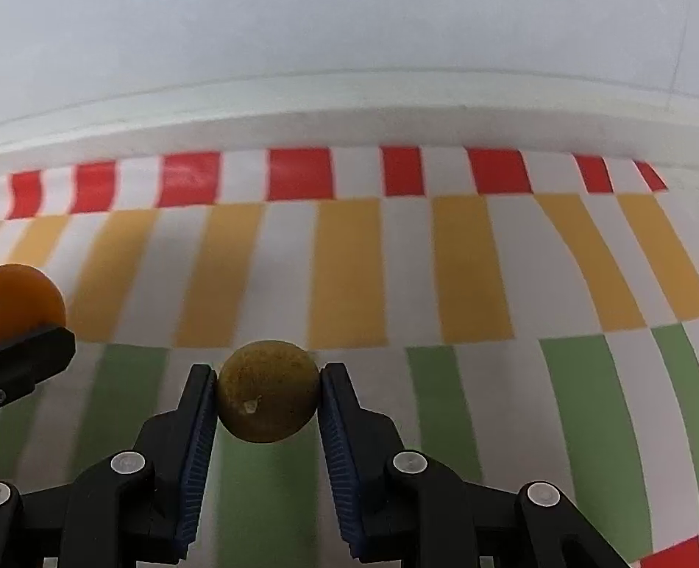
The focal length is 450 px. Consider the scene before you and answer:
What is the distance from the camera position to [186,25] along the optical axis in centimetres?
23.5

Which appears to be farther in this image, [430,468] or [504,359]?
[504,359]

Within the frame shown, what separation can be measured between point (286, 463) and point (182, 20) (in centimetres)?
25.5

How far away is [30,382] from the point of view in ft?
0.373

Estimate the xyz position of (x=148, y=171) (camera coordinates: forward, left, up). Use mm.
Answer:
(283, 136, 77)

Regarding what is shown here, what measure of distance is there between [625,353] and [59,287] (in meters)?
0.318

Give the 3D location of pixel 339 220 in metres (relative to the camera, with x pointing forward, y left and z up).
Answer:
(0.266, 0.006, 0.037)

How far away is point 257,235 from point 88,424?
14.1 cm

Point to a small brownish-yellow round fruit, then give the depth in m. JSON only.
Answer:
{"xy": [268, 391], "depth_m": 0.108}

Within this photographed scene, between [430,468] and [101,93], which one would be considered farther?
[101,93]

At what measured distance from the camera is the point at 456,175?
28.5 cm

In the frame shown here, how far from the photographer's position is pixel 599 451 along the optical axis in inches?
6.67

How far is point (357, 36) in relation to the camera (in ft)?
0.832

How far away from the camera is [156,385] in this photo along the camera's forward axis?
0.627 ft

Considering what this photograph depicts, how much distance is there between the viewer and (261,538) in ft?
0.489

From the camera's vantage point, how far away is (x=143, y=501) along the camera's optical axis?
0.229 feet

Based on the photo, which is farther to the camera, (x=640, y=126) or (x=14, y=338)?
(x=640, y=126)

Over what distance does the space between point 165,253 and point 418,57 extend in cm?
20.3
